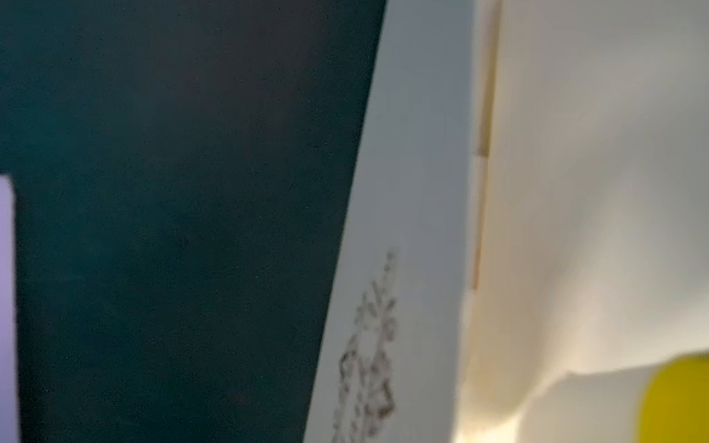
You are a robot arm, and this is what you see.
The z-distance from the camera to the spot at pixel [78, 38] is 0.077 metres.
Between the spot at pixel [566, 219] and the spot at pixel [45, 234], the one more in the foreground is the spot at pixel [45, 234].
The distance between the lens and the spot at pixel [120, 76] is 0.079 metres.
